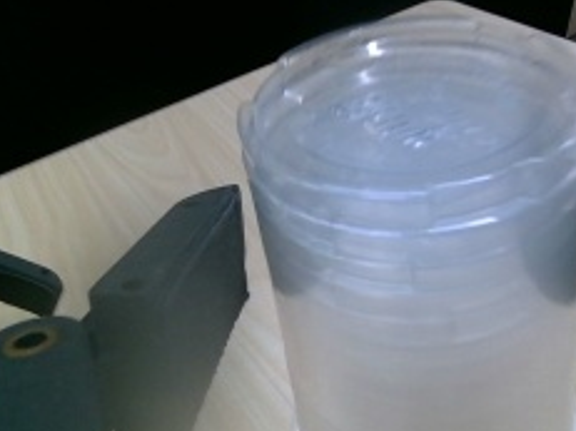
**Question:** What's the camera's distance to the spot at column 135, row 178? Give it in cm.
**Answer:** 42.5 centimeters

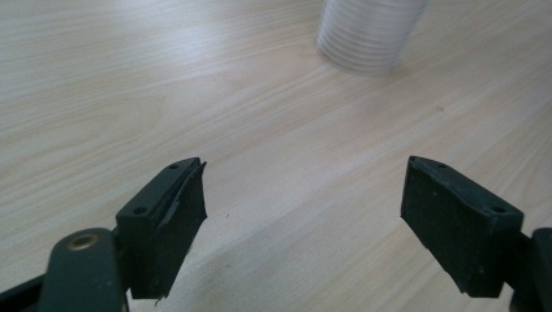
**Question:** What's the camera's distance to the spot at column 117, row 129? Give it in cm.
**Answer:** 16.5 centimeters

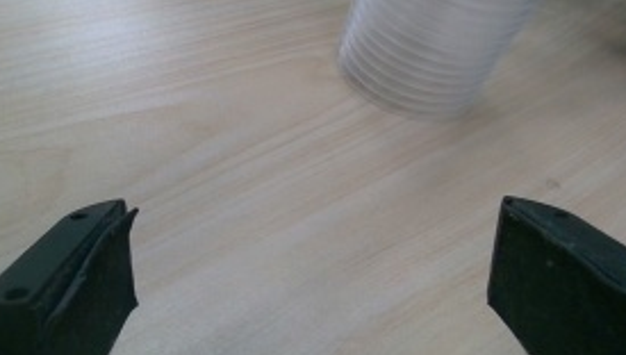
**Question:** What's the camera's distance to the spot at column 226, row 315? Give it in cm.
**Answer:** 14.6 centimeters

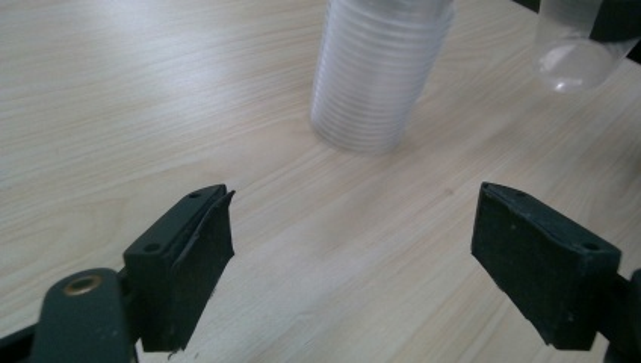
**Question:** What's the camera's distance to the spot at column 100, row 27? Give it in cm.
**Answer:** 27.3 centimeters

